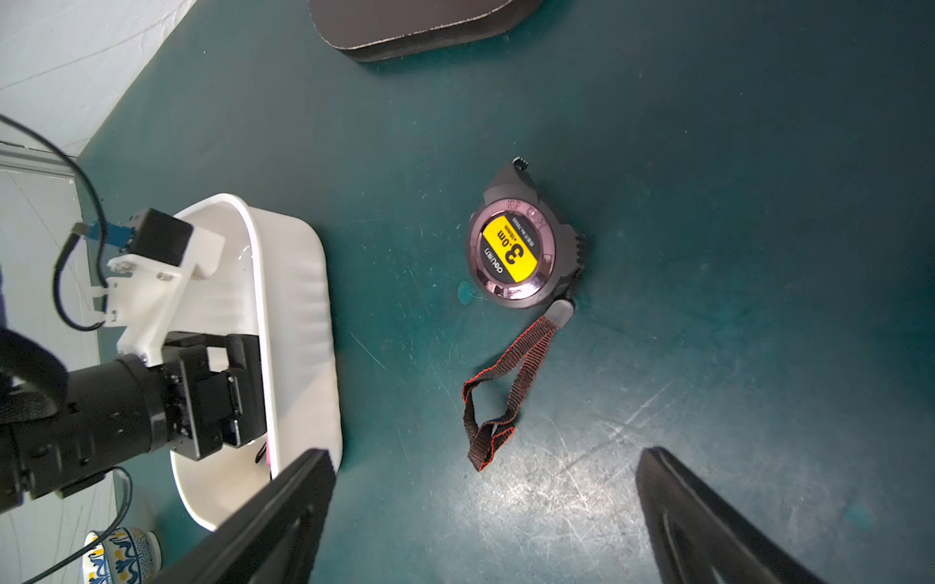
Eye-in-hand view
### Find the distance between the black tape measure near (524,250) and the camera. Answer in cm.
17

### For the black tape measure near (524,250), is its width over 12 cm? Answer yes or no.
no

